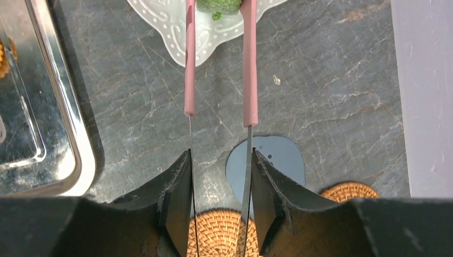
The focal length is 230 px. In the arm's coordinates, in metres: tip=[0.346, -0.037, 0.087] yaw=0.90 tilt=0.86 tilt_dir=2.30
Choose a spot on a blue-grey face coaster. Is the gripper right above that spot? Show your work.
Blue-grey face coaster: at (279, 149)
Going straight down, the gripper lands at: (207, 143)
Offset right in the image ~ 0.074 m
Offset up in the image ~ -0.008 m
Image right, in the arm's axes = (cos(yaw), sin(yaw)) = (cos(0.90), sin(0.90)) = (0.622, 0.783)
Image up, in the arm's axes = (-sin(yaw), cos(yaw)) = (-0.783, 0.622)
Move = offset right * image right + offset up * image up = 0.074 * (0.622, 0.783) + (-0.008) * (-0.783, 0.622) = (0.052, 0.053) m
Goal = tip + move = (0.346, -0.037) + (0.052, 0.053) = (0.398, 0.016) m
Distance to move = sqrt(0.052**2 + 0.053**2) = 0.074 m
Lined up (within 0.02 m)? 0.074 >= 0.02, so no
